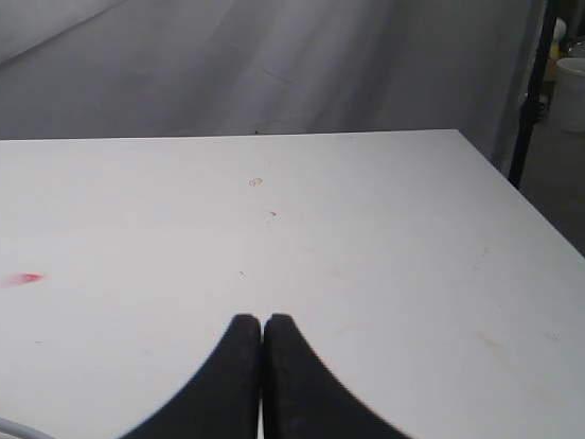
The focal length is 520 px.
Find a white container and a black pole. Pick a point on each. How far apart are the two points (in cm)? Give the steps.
White container: at (575, 94), depth ≈ 249.7 cm
Black pole: at (533, 95), depth ≈ 91.0 cm
Gap in the image plane ≈ 112.2 cm
Depth gap = 249.7 − 91.0 = 158.7 cm
Total distance = √(gap in the image plane² + depth gap²) = √(112.2² + 158.7²) = 194.4 cm
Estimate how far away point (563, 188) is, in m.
2.092
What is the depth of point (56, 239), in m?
0.475
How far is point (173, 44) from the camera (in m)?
0.893
